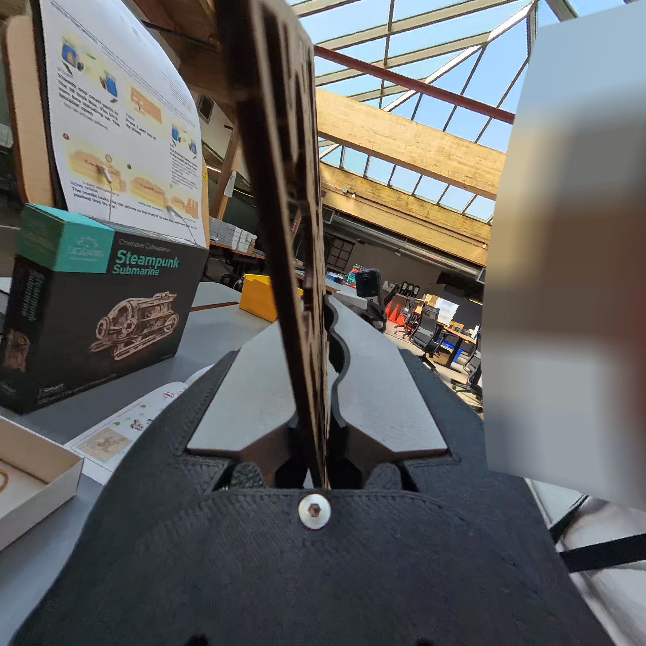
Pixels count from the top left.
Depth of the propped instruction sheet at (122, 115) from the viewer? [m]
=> about 0.397 m
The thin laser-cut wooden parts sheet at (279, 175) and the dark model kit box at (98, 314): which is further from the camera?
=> the dark model kit box
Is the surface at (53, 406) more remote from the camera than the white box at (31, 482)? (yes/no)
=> yes
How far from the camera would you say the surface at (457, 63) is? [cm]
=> about 458.9 cm
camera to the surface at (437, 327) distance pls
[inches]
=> about 179.5 in
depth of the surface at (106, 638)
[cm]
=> about 3.8 cm
